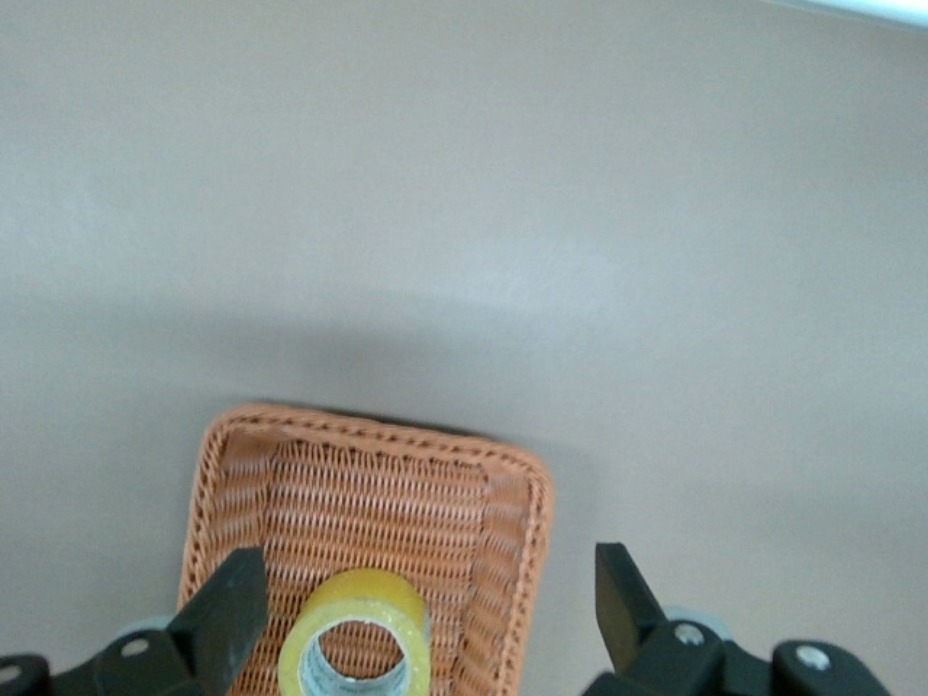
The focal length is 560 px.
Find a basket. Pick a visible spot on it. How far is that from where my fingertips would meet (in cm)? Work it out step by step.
Where the fingertips would meet: pixel (430, 554), depth ≈ 16.4 cm
Basket: pixel (337, 493), depth ≈ 44.1 cm
Forward = object depth − fingertip depth = 44.1 − 16.4 = 27.7 cm
Right of the fingertips ≈ -9.2 cm
Down from the fingertips ≈ 5.3 cm
Distance = √(forward² + right² + down²) = √(27.7² + (-9.2)² + 5.3²) = 29.7 cm
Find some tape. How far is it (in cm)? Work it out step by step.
Location: (369, 595)
Edges: (290, 632), (428, 632)
Span in the image = 428 − 290 = 138 px
Actual span ≈ 9.9 cm
Depth = focal length × actual span / span in the image = 560 × 9.9 / 138 = 40.2 cm
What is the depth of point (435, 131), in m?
0.427
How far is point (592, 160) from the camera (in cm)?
43.4
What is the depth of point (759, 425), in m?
0.456
